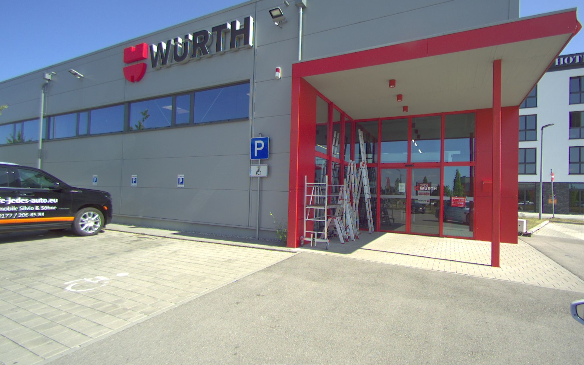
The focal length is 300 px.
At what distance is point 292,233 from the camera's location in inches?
283

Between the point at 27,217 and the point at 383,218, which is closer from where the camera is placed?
the point at 27,217

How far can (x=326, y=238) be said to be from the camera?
8497 millimetres

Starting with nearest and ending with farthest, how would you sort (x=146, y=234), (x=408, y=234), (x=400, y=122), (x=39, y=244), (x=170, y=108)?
1. (x=39, y=244)
2. (x=146, y=234)
3. (x=408, y=234)
4. (x=170, y=108)
5. (x=400, y=122)

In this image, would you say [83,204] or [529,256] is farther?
[83,204]

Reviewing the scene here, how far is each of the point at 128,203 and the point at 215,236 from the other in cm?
466

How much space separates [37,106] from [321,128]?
13.7m

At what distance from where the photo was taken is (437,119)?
33.8 feet

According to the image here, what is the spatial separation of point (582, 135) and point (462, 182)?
2842cm

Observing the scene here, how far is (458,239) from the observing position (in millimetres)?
9106

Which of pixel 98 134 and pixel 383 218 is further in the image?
pixel 98 134

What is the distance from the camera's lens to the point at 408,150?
10477 mm

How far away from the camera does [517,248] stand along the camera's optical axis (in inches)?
303

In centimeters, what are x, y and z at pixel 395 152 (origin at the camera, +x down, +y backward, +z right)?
(-111, -1076, 366)

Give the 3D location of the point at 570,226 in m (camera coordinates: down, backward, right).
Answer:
(1.90, -14.21, 13.12)

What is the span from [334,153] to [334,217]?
3430 mm

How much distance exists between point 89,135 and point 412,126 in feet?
43.8

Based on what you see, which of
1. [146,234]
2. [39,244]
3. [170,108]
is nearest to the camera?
[39,244]

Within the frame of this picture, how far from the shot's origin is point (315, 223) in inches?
365

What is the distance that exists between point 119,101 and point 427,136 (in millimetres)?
13568

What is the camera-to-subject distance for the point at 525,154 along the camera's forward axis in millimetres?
30010

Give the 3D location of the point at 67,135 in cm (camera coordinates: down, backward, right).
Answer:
(-204, -1300, -985)

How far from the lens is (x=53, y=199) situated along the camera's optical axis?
317 inches
